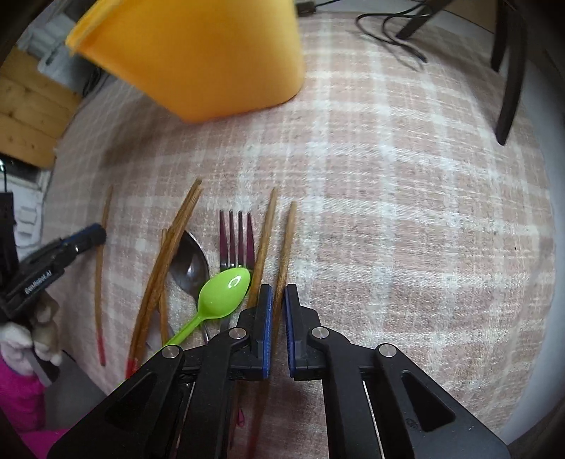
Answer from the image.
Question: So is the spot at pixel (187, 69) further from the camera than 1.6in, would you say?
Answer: yep

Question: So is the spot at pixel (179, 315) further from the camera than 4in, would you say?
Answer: yep

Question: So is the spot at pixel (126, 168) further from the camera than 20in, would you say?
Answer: nope

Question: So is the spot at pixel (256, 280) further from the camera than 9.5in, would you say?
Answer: nope

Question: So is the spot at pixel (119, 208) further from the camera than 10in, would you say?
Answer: nope

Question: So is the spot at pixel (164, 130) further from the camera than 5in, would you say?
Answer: yep

